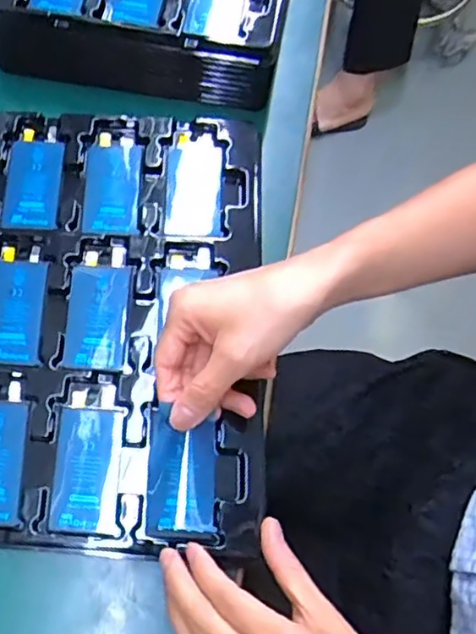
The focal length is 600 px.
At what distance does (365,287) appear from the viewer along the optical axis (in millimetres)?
402

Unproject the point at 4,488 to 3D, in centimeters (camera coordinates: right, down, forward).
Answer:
(-15.2, 11.2, 36.4)

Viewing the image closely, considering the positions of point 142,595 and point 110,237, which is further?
point 110,237

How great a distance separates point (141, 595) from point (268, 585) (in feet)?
0.26

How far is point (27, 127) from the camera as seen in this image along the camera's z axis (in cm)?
47.8

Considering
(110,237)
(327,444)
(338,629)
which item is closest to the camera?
(338,629)

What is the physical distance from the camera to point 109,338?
1.375 ft

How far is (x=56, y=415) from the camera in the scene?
39.2 cm

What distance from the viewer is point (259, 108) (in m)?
0.52

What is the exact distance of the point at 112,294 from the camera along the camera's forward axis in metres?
0.43

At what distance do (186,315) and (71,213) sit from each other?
0.487 feet

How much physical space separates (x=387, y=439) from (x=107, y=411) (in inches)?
9.09

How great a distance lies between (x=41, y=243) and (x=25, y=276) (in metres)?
0.03

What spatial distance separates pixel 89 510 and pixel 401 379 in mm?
297

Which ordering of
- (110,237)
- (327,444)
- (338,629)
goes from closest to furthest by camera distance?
(338,629)
(110,237)
(327,444)

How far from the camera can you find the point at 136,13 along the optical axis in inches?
18.93

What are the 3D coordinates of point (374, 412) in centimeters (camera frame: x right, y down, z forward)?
(10.4, 7.9, 51.7)

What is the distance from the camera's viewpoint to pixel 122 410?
1.316 ft

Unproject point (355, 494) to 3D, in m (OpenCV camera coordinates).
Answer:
(0.084, 0.138, 0.482)

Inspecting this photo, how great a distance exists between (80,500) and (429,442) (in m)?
0.28

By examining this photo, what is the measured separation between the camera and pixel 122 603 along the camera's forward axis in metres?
0.36

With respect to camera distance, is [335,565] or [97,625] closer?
[97,625]
